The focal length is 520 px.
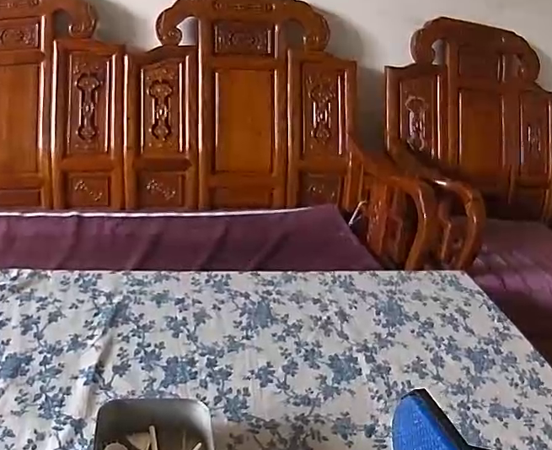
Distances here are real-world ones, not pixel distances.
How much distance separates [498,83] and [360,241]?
0.804m

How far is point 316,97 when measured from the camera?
1.543m

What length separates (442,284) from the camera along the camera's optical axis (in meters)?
0.969

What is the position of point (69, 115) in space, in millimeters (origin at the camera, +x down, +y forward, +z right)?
(-332, 1425, -600)

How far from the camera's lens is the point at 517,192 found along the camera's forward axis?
1688 mm

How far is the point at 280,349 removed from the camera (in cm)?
73.3

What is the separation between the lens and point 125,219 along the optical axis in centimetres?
139.6

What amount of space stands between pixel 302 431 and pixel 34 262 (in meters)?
0.817

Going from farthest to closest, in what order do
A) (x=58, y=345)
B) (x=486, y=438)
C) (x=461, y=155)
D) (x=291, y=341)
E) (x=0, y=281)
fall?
(x=461, y=155)
(x=0, y=281)
(x=291, y=341)
(x=58, y=345)
(x=486, y=438)

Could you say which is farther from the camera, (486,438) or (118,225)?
(118,225)

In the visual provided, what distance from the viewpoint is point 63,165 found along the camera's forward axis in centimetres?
144.0

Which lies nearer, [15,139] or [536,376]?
[536,376]

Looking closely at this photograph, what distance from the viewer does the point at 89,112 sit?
4.712 feet

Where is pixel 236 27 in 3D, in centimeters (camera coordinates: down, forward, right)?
(-58.7, 146.6, -10.2)

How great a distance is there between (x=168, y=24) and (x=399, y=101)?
29.46 inches

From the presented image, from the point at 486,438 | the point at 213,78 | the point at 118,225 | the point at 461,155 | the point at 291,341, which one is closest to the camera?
the point at 486,438

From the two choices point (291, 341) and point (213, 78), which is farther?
point (213, 78)

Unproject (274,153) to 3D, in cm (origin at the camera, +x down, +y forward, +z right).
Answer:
(-21.3, 154.4, -0.2)

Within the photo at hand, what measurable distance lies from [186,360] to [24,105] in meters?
1.093

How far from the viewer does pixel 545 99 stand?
1.672m

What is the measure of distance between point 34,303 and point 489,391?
716mm

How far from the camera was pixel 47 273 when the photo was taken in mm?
857

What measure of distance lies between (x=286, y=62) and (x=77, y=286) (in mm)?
970
